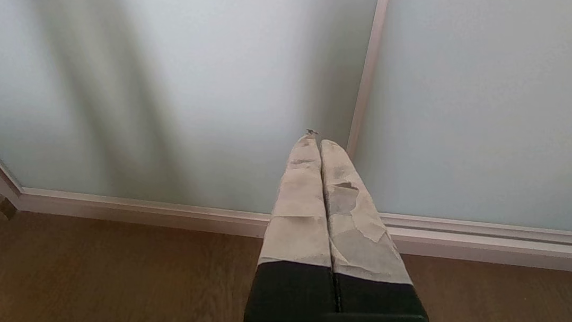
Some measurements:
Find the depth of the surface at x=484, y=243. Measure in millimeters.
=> Estimated at 768 mm.
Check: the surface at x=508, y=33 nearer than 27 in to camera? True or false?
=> true
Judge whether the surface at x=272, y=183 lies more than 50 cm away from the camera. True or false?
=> true
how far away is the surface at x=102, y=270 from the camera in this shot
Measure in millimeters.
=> 804 mm or so.
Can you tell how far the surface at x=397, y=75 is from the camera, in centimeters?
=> The depth is 51.0 cm.
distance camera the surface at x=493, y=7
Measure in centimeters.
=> 42.8 cm.
